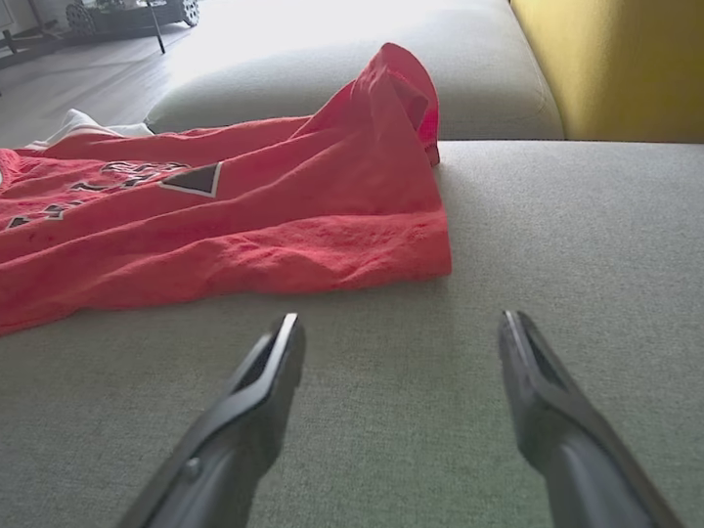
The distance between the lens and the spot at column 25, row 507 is 7.3 inches.
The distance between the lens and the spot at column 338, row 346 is 8.8 inches.
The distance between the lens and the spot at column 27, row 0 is 106.8 inches.
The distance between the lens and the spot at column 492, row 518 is 6.2 inches.
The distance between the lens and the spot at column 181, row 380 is 8.7 inches.
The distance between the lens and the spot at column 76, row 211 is 11.5 inches.
